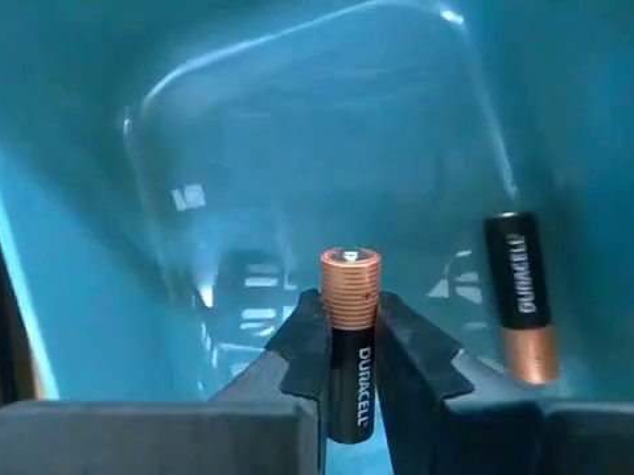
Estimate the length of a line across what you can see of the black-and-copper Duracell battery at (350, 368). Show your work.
Physical span: about 4.5 cm
Edges: (350, 248), (350, 442)
Span in the image = 442 - 248 = 194 px
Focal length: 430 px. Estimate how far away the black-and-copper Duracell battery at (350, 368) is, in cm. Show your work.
Distance from the camera = focal length * physical span / span in the image = 430 * 4.5 / 194 = 10.0 cm
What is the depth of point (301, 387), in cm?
6.1
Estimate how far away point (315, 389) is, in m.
0.061
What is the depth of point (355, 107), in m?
0.131
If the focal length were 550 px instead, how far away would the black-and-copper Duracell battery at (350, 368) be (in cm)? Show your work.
Distance from the camera = focal length * physical span / span in the image = 550 * 4.5 / 194 = 12.8 cm
